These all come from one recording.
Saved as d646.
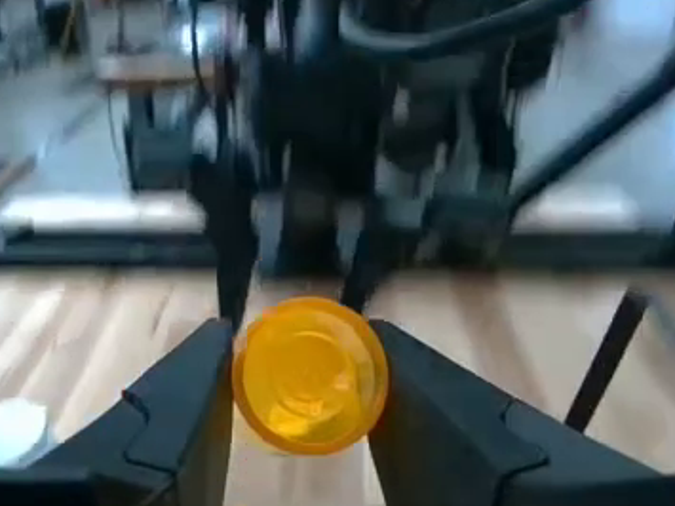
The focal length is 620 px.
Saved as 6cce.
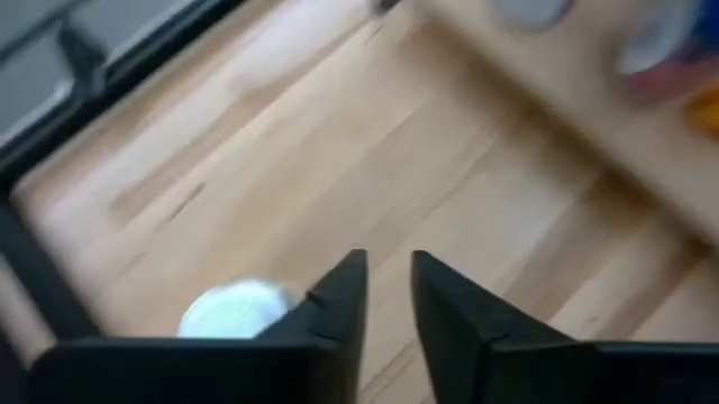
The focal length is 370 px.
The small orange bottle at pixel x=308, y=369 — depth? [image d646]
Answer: roughly 0.09 metres
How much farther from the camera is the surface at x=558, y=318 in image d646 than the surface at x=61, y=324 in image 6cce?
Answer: 0.30 metres
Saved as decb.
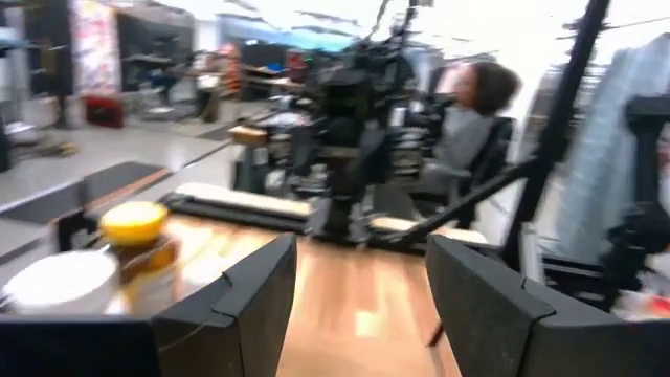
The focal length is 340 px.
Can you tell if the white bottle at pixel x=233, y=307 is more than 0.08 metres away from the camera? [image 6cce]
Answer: yes
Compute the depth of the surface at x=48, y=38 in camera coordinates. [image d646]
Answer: roughly 5.07 metres
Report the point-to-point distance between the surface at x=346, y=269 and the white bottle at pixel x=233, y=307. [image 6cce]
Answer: roughly 0.11 metres
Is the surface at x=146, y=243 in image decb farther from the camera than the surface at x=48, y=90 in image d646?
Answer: no
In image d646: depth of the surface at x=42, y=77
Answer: roughly 5.03 metres
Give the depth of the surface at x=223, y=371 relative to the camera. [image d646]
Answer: roughly 0.09 metres
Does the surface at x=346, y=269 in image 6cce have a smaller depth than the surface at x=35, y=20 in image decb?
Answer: yes
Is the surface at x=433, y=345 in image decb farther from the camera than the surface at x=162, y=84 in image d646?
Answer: no
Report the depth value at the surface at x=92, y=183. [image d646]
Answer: roughly 3.00 metres
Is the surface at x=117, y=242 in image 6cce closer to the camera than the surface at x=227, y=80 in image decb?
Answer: yes
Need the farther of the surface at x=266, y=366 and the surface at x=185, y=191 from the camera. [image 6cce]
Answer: the surface at x=185, y=191
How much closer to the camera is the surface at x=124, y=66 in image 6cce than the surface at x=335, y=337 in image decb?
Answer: 0.08 metres
